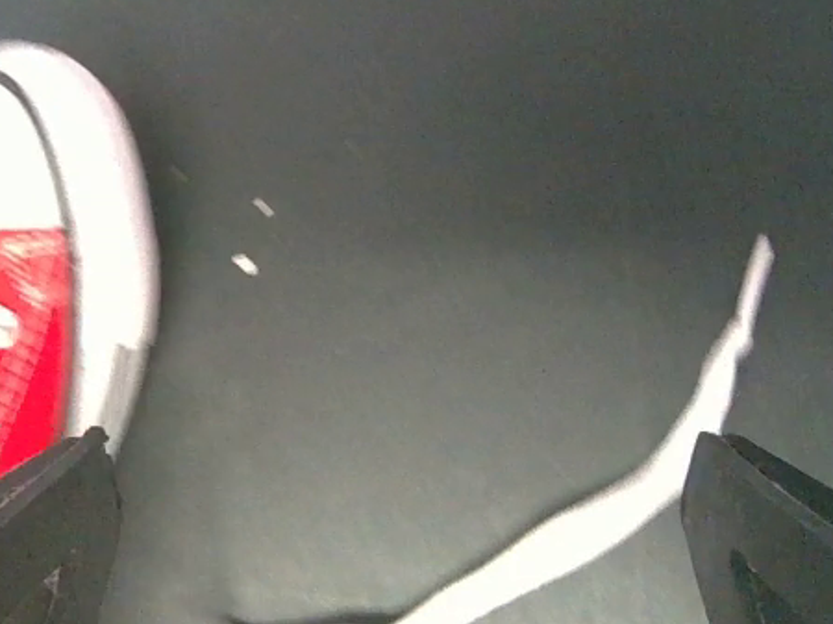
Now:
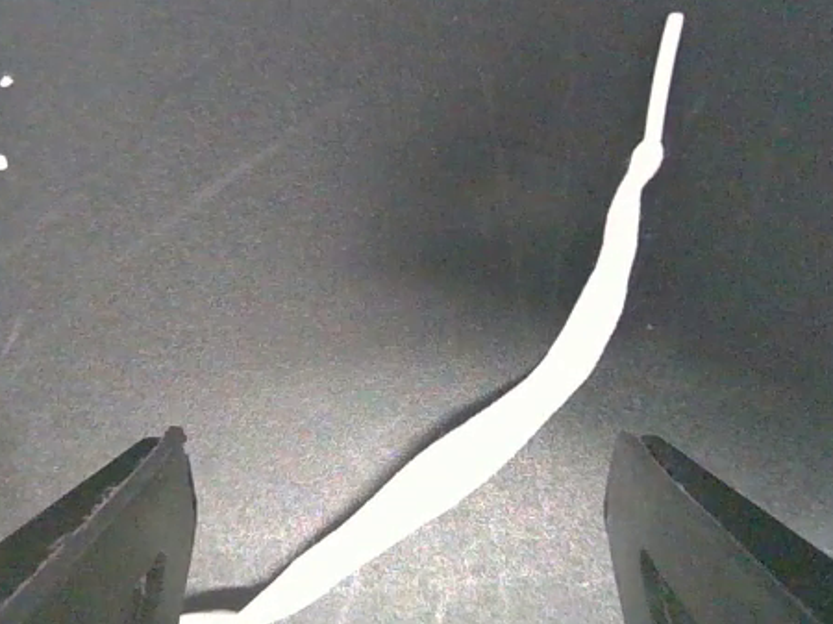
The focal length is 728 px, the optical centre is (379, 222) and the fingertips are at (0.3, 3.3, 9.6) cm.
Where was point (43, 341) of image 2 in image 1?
[259, 402]
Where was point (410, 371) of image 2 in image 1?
[541, 456]
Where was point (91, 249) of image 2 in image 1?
[310, 338]
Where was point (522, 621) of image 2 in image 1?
out of view
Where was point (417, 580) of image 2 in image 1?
out of view
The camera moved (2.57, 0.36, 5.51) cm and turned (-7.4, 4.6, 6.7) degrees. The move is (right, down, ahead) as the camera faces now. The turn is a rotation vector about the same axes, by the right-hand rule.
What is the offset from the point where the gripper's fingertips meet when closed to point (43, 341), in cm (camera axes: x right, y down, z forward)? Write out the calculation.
In image 1: (259, 402)
Lens distortion: small
With the camera's turn undone = (259, 402) rotated by (7.4, -4.6, -6.7) degrees = (218, 323)
Shift in x = 218 - 43 = 175 px
Pixels from centre = 218 - 379 = -161 px
Depth = (focal length · move right - pixels from centre · move ahead) / shift = (728 · 2.57 - (-161) · 5.51) / 175 = (1870.96 - (-887.11)) / 175 = 2758.07 / 175 = 15.8 cm
Right of the camera = (x - centre x) · depth / focal length = (43 - 379) · 15.8 / 728 = -7.3 cm
Down from the camera = (y - centre y) · depth / focal length = (341 - 222) · 15.8 / 728 = 2.6 cm
Offset = (right, down, depth) - fingertips = (-7.3, 2.6, 15.8) - (0.3, 3.3, 9.6) = (-7.6, -0.7, 6.2) cm
Would closing now pinch that exact spot? no
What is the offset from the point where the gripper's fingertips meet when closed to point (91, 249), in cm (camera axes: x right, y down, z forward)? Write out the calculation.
In image 1: (310, 338)
Lens distortion: small
With the camera's turn undone = (310, 338) rotated by (7.4, -4.6, -6.7) degrees = (260, 254)
Shift in x = 260 - 91 = 169 px
Pixels from centre = 260 - 379 = -119 px
Depth = (focal length · move right - pixels from centre · move ahead) / shift = (728 · 2.57 - (-119) · 5.51) / 169 = (1870.96 - (-655.69)) / 169 = 2526.65 / 169 = 15.0 cm
Right of the camera = (x - centre x) · depth / focal length = (91 - 379) · 15.0 / 728 = -5.9 cm
Down from the camera = (y - centre y) · depth / focal length = (249 - 222) · 15.0 / 728 = 0.6 cm
Offset = (right, down, depth) - fingertips = (-5.9, 0.6, 15.0) - (0.3, 3.3, 9.6) = (-6.2, -2.7, 5.4) cm
Would closing now pinch that exact spot? no
